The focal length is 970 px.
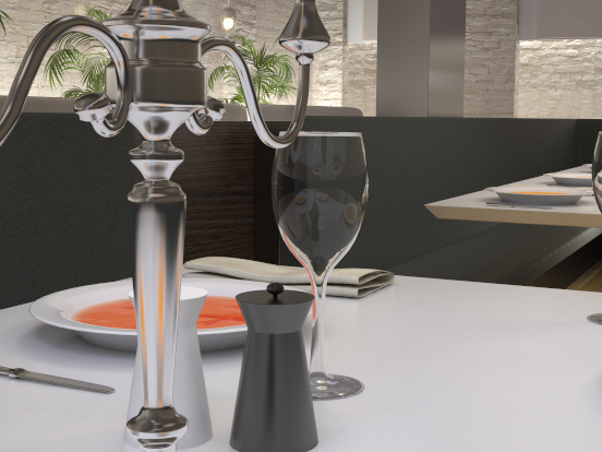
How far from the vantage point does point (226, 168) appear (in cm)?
286

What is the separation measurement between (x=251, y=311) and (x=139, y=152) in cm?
26

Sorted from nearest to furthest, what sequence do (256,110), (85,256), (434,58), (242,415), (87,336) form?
(256,110), (242,415), (87,336), (85,256), (434,58)

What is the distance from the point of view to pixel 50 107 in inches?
261

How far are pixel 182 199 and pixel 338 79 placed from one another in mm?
12125

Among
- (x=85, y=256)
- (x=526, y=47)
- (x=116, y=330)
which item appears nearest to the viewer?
(x=116, y=330)

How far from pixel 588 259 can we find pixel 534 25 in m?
5.74

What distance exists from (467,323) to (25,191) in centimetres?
104

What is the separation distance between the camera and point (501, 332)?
1101 mm

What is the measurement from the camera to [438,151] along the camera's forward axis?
4152 mm

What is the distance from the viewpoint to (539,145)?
597cm

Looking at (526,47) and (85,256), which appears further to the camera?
(526,47)

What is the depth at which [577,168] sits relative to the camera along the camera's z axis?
4.65 m

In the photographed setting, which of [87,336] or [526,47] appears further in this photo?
[526,47]

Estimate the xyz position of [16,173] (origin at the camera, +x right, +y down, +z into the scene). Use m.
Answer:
(-0.53, -0.10, 1.85)

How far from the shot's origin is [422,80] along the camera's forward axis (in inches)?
213

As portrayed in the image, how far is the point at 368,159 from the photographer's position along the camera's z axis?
342 centimetres

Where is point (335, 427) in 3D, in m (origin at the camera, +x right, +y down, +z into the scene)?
(0.03, 0.16, 0.77)

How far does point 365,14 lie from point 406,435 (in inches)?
468

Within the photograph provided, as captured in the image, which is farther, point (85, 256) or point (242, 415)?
point (85, 256)

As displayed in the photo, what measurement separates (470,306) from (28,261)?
3.17 ft

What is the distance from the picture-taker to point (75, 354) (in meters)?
1.00

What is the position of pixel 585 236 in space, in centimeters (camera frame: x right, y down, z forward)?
(142, 5, 477)
